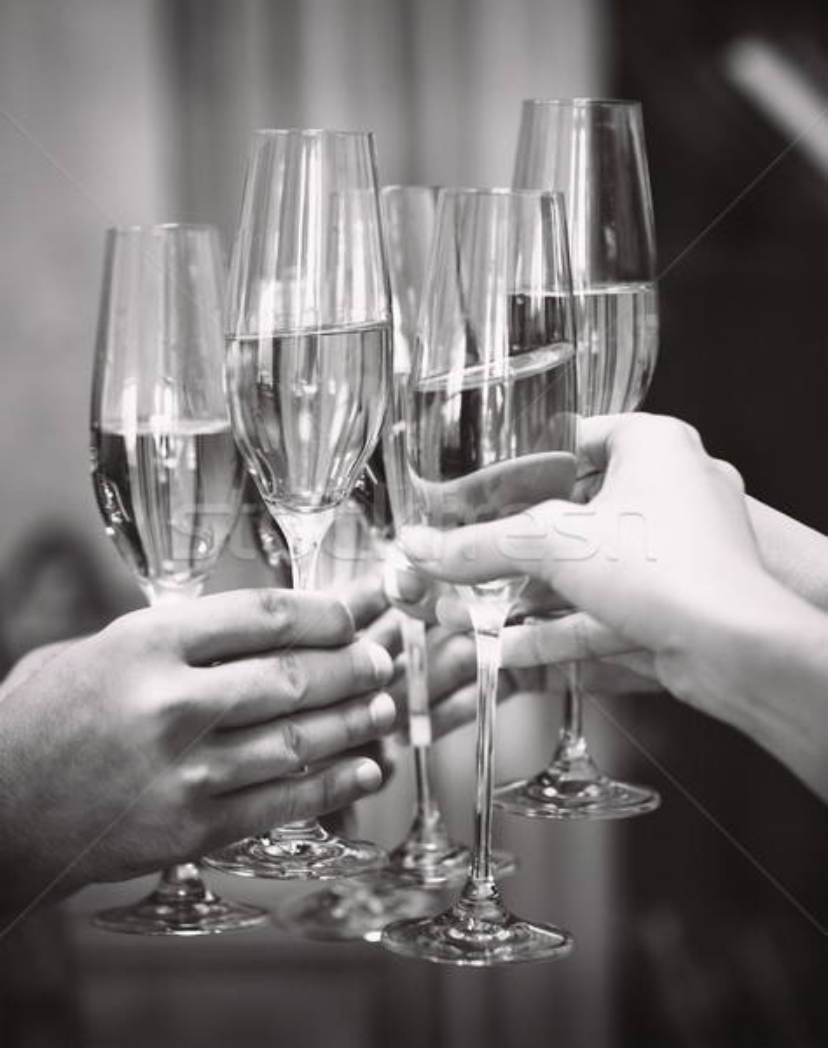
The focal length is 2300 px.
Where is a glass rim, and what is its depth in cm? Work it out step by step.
Position in the image: (500, 193)
Edges: (441, 189), (563, 194)
Span in pixels = √((563 − 441)² + (194 − 189)²) = 122 px
Real span ≈ 3.8 cm
Depth = focal length × real span ÷ span in pixels = 2300 × 3.8 ÷ 122 = 71.6 cm
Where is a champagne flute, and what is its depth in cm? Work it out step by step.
Position in the image: (486, 477)
Edges: (476, 965), (502, 189)
Span in pixels = √((502 − 476)² + (965 − 189)²) = 776 px
Real span ≈ 24.4 cm
Depth = focal length × real span ÷ span in pixels = 2300 × 24.4 ÷ 776 = 72.3 cm
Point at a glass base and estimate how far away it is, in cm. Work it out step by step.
Position in the image: (476, 938)
Edges: (381, 935), (573, 944)
Span in pixels = √((573 − 381)² + (944 − 935)²) = 192 px
Real span ≈ 6.3 cm
Depth = focal length × real span ÷ span in pixels = 2300 × 6.3 ÷ 192 = 75.5 cm
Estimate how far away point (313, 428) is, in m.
0.770
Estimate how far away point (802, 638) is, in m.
0.687
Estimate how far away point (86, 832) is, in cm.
80.5
